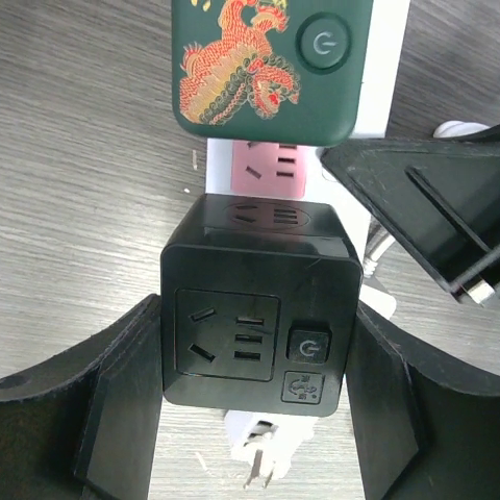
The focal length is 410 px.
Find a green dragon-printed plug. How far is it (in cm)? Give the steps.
Pixel: (269, 70)
Endpoints: (173, 72), (361, 72)
Span in the image = 361 - 173 = 188 px
Actual span ~ 5.0 cm
Distance = focal length * actual span / span in the image = 410 * 5.0 / 188 = 10.9 cm
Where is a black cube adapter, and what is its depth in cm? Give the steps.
Pixel: (261, 273)
Endpoints: (161, 296), (354, 313)
Span in the image = sqrt((354 - 161)**2 + (313 - 296)**2) = 194 px
Actual span ~ 5.6 cm
Distance = focal length * actual span / span in the image = 410 * 5.6 / 194 = 11.8 cm
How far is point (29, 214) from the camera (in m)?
0.214
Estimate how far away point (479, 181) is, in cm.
17.0
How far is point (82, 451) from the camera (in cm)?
7.0
